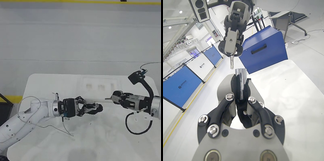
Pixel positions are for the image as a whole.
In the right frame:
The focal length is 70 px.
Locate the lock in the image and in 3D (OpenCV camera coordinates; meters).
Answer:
(240,75), at (-0.004, -0.009, 0.120)

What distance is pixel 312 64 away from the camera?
1.185 meters

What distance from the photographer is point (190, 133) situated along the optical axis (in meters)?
1.388

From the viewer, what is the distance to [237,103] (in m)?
0.111

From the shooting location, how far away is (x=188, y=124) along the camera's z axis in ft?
5.432

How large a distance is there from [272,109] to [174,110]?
9.993 ft

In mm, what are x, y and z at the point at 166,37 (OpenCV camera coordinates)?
(-4599, -2598, 3885)

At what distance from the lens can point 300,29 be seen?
234.9 centimetres

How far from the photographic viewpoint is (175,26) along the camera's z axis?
148.47 inches

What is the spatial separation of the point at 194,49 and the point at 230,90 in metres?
6.733

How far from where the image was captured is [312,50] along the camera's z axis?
141.2 centimetres

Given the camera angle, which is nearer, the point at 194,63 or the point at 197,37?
the point at 194,63

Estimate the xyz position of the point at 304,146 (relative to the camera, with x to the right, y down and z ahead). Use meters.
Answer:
(0.199, 0.215, 0.214)

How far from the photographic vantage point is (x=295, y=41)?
199.5 centimetres

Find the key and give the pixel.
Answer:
(231, 64)

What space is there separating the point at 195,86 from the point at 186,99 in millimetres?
613

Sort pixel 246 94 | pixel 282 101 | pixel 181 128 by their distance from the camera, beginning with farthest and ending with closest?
1. pixel 181 128
2. pixel 282 101
3. pixel 246 94

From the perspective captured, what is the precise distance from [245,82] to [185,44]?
6.658m

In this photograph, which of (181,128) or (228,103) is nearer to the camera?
(228,103)
